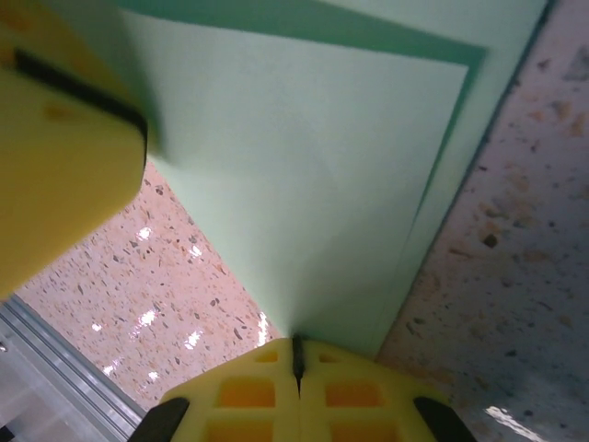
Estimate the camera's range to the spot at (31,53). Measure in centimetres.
Around 5.7 cm.
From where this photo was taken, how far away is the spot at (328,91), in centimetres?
Around 5.9 cm.
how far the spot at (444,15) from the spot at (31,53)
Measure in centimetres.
Around 6.2 cm.
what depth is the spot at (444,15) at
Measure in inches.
Around 1.8 in.
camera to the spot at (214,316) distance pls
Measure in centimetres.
Around 10.9 cm.
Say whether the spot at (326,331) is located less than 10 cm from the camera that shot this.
Yes.
